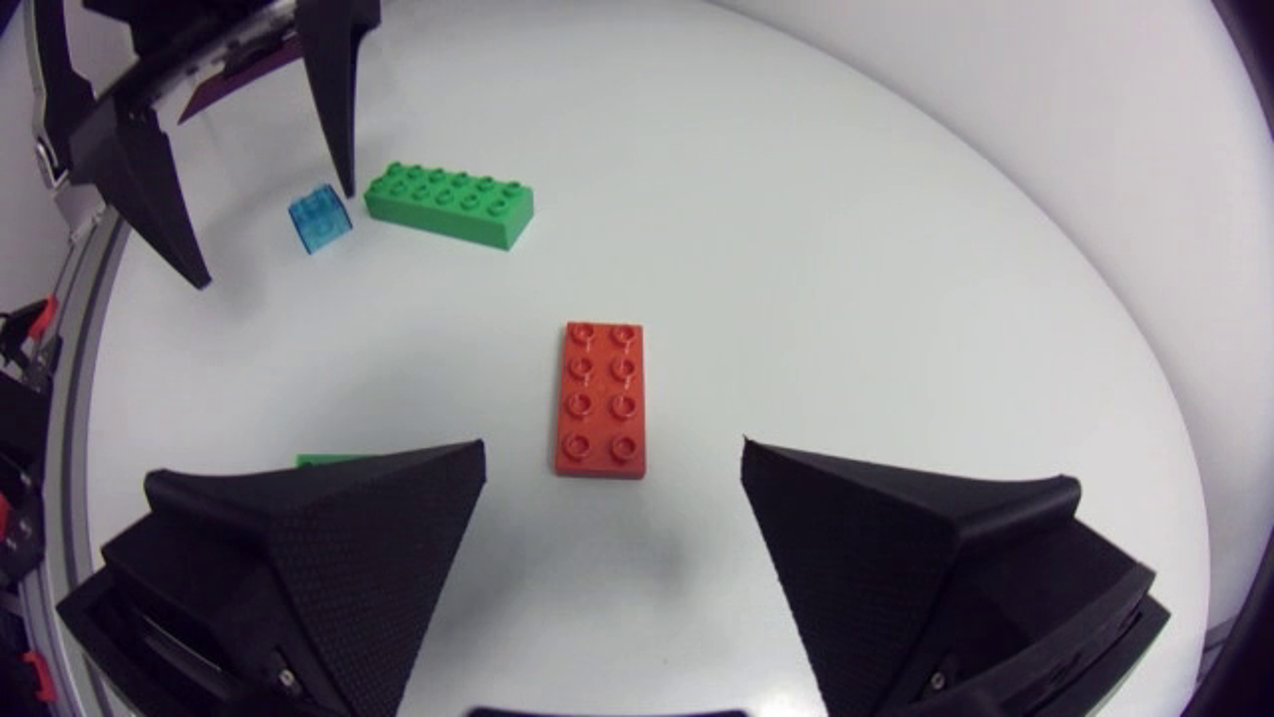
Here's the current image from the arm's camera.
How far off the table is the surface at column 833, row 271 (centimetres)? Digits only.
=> 0.0
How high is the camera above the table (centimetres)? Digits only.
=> 15.9
